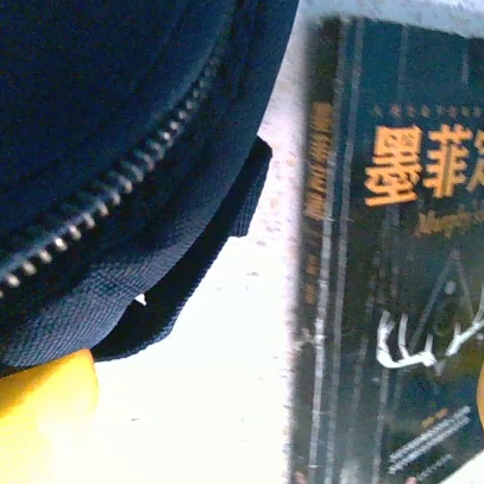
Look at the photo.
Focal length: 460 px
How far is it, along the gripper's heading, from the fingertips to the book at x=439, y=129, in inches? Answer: About 3.8 inches, forward only.
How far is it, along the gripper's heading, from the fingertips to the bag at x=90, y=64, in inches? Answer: About 1.3 inches, forward only.
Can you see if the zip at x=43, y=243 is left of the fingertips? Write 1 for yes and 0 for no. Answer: 1
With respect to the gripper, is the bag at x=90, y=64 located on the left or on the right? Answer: The answer is left.
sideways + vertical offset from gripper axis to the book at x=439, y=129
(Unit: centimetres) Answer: Move 5.5 centimetres to the right and 2.1 centimetres up.
